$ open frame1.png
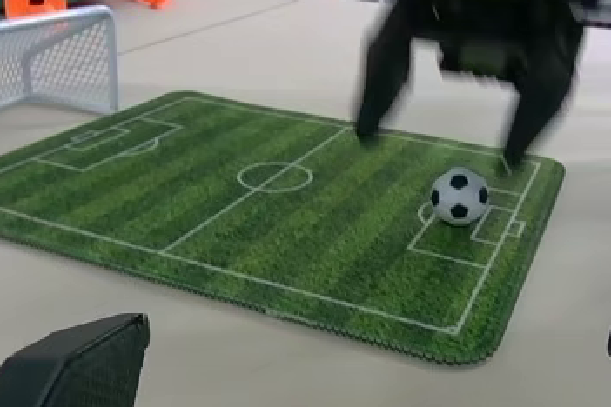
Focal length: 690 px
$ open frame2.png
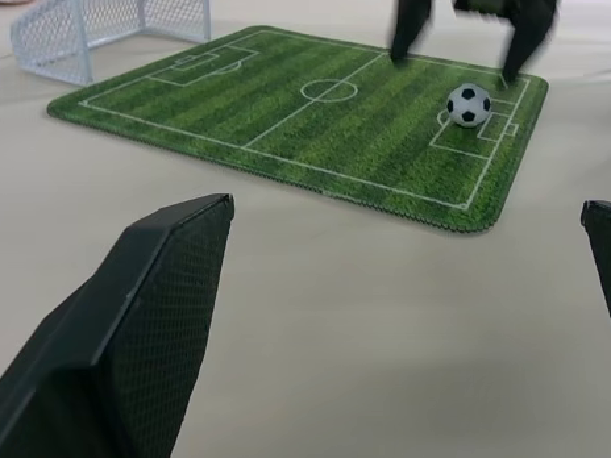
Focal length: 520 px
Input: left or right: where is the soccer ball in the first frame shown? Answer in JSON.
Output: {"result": "right"}
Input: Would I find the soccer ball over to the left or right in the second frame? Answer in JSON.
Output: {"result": "right"}
